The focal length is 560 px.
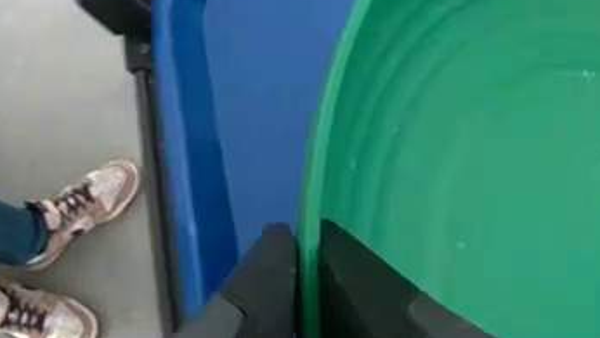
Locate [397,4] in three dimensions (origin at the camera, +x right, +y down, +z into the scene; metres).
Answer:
(0.025, -0.043, 0.150)

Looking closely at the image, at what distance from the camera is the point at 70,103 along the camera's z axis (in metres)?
1.206

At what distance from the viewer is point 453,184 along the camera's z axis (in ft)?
0.528

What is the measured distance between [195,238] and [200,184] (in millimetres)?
26

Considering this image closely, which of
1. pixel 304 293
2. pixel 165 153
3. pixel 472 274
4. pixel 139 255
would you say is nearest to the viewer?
pixel 304 293

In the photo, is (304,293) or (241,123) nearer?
(304,293)

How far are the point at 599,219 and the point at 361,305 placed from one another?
133mm

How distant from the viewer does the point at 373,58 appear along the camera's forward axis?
0.148 meters

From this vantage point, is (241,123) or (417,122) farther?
(241,123)

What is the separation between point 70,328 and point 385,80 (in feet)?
3.523

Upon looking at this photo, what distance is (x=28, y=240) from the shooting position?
1.025 metres

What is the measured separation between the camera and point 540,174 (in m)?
0.173

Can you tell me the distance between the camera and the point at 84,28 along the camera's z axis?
1.236 m

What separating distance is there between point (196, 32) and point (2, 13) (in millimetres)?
1254

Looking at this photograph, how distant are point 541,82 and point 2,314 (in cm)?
110.4

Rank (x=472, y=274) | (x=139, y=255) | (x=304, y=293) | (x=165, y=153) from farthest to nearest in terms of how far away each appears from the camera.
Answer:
1. (x=139, y=255)
2. (x=165, y=153)
3. (x=472, y=274)
4. (x=304, y=293)

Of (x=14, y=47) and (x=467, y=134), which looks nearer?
(x=467, y=134)

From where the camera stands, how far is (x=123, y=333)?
108.0cm

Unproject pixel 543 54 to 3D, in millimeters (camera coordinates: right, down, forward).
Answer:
(75, -36, 181)

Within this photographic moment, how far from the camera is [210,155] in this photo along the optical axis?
0.887ft

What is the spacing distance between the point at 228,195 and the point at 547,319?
0.500 feet

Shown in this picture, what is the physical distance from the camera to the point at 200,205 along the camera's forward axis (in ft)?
0.844

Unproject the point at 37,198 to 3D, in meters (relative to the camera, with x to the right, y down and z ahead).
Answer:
(-0.575, 0.065, 1.174)
